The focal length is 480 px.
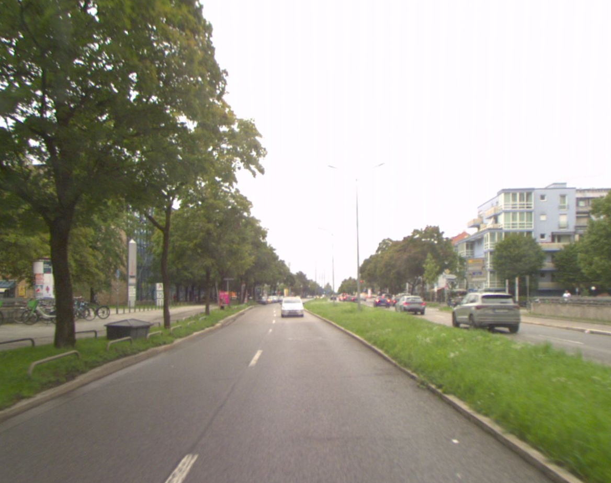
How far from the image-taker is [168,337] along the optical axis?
17.6 m

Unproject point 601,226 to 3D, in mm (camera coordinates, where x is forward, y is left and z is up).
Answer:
(48613, -29854, 1320)

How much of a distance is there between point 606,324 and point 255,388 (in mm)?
18203

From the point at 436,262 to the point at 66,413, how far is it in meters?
75.2

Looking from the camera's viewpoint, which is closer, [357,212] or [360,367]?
[360,367]

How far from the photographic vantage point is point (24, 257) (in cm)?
3460

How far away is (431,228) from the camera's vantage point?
77.2 metres

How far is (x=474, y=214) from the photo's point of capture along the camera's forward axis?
8093 cm

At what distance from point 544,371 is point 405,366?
8.50 feet

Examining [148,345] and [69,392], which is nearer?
[69,392]

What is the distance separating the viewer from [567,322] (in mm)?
21999

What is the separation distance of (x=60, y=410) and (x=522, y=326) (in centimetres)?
1573

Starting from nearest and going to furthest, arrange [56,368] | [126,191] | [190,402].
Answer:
1. [190,402]
2. [56,368]
3. [126,191]

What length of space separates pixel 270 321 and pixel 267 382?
2108 centimetres

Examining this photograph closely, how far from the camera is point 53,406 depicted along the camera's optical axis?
7.58m

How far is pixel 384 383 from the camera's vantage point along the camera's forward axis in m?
7.95

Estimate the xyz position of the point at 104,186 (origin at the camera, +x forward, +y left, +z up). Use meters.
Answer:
(11.72, 4.84, 1.28)

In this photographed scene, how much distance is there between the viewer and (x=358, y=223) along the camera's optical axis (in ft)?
109

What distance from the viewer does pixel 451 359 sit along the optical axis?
7.85 meters

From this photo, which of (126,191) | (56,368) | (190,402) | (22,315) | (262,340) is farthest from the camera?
(22,315)

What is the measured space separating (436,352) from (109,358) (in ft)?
24.7

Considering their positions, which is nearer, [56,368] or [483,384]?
[483,384]

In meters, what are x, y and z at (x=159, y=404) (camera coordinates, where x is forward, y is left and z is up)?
(7.35, 2.33, -2.61)
